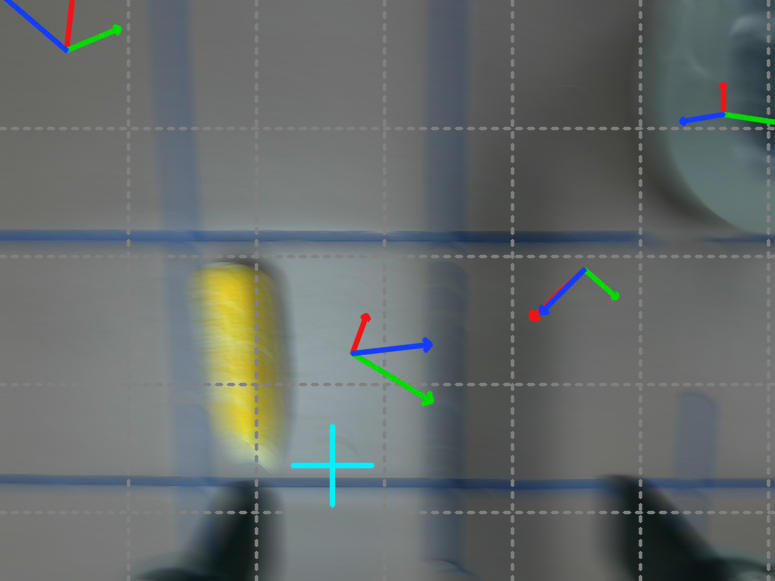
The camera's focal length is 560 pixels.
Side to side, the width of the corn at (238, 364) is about 4.7cm.
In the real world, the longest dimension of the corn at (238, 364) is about 18.4cm.
